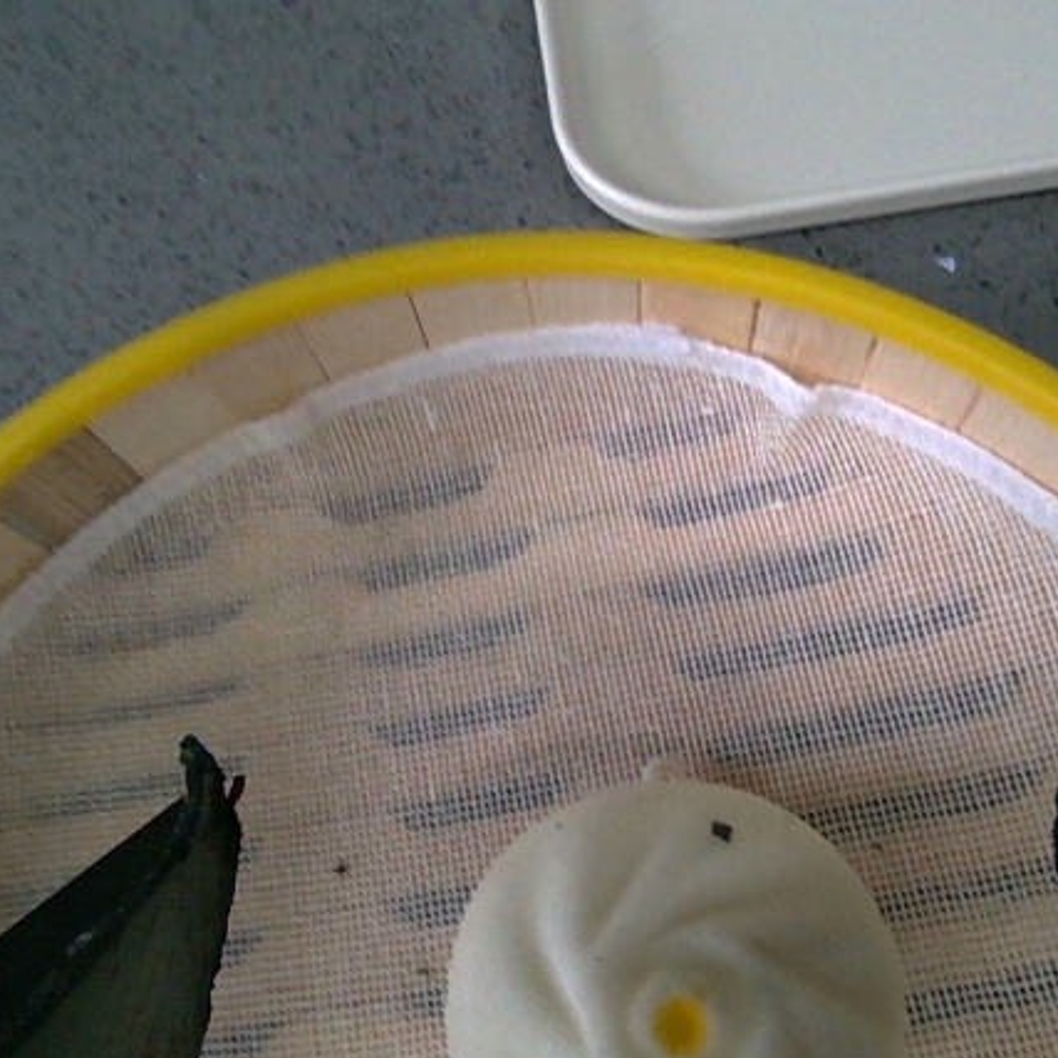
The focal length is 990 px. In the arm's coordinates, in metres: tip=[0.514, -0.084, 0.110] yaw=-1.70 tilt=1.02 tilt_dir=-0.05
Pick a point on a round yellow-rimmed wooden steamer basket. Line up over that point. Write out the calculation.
Round yellow-rimmed wooden steamer basket: at (21, 501)
Where the gripper would land: (636, 858)
Gap right in the image ~ -0.088 m
Gap up in the image ~ 0.052 m
Image right, in the arm's axes = (cos(yaw), sin(yaw)) = (cos(-1.70), sin(-1.70)) = (-0.129, -0.992)
Image up, in the arm's axes = (-sin(yaw), cos(yaw)) = (0.992, -0.129)
Move = gap right * image right + gap up * image up = -0.088 * (-0.129, -0.992) + 0.052 * (0.992, -0.129) = (0.063, 0.081) m
Goal = tip + move = (0.514, -0.084) + (0.063, 0.081) = (0.577, -0.003) m
Length of the move = sqrt(0.063**2 + 0.081**2) = 0.103 m
Lined up before moving (within 0.02 m)? 0.103 >= 0.02, so no
